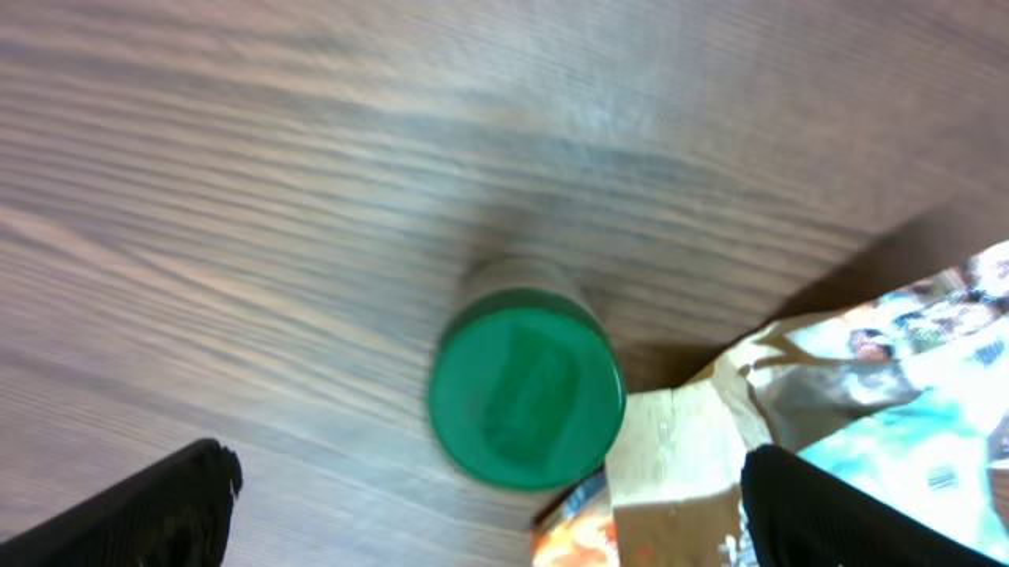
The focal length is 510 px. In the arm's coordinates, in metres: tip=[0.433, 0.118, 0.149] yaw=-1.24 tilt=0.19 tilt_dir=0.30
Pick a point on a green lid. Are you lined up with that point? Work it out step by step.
Green lid: at (524, 396)
Going straight down, the gripper lands at: (499, 343)
Error right in the picture ≈ 0.008 m
Error up in the picture ≈ -0.017 m
Picture right, in the arm's axes = (cos(yaw), sin(yaw)) = (cos(-1.24), sin(-1.24)) = (0.325, -0.946)
Picture up, in the arm's axes = (-sin(yaw), cos(yaw)) = (0.946, 0.325)
Move = error right * picture right + error up * picture up = 0.008 * (0.325, -0.946) + (-0.017) * (0.946, 0.325) = (-0.013, -0.013) m
Target = tip + move = (0.433, 0.118) + (-0.013, -0.013) = (0.420, 0.105) m
Length of the move = sqrt((-0.013)^2 + (-0.013)^2) = 0.018 m
Lined up (within 0.02 m)? 0.018 < 0.02, so yes
